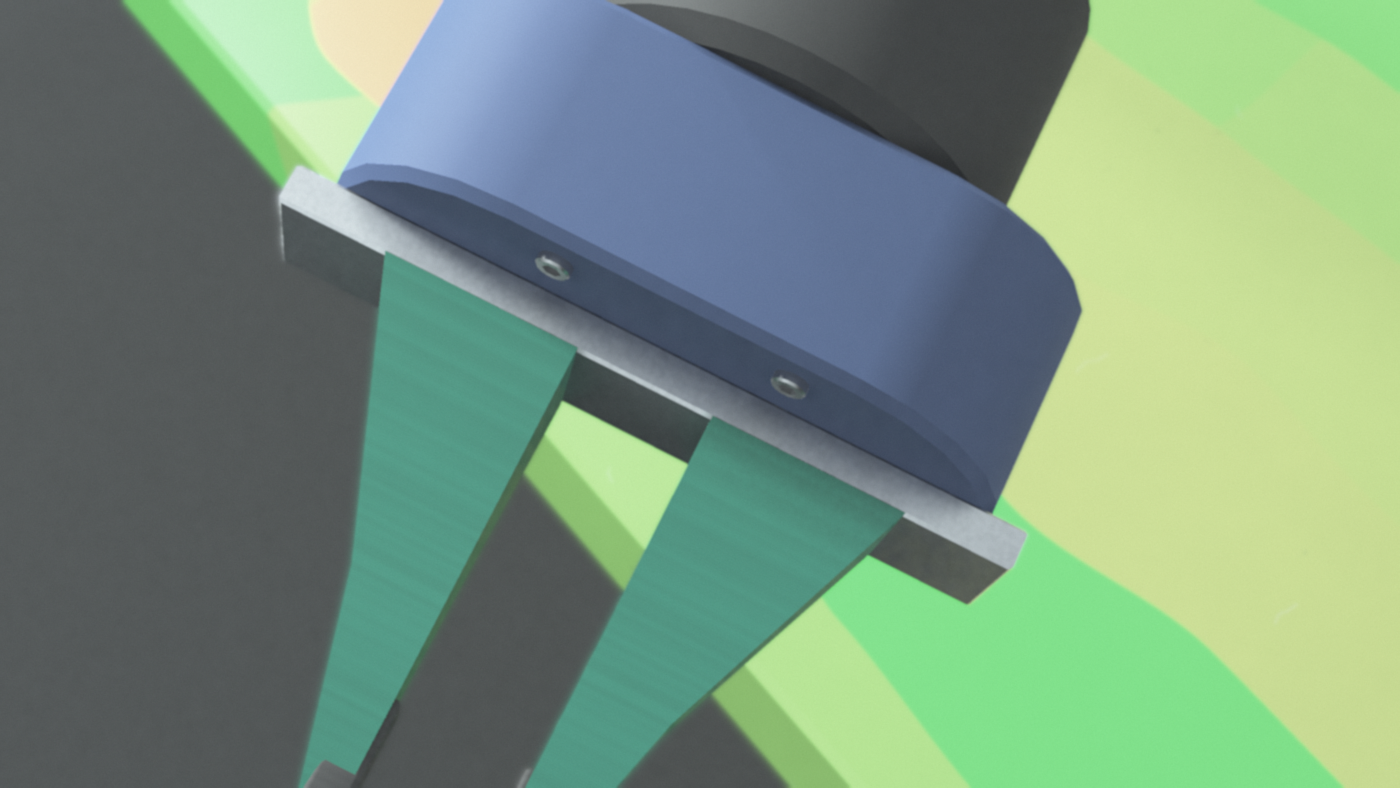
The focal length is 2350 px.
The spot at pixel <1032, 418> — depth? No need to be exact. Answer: The spot at pixel <1032, 418> has a depth from the camera of 0.32 metres.
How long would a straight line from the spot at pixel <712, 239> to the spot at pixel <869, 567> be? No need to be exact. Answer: The Euclidean distance from the spot at pixel <712, 239> to the spot at pixel <869, 567> measures 0.20 metres.
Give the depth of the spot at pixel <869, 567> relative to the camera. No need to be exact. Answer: From where the picture was taken, the spot at pixel <869, 567> is about 0.49 metres away.
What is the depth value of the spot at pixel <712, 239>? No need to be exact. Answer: From the lens, the spot at pixel <712, 239> is about 0.30 metres away.
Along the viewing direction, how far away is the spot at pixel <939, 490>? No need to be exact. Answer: In this image, the depth of the spot at pixel <939, 490> is roughly 0.31 metres.
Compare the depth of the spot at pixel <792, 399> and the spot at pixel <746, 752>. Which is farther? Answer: Seen from the camera, of the spot at pixel <792, 399> and the spot at pixel <746, 752> the further one is the spot at pixel <746, 752>.
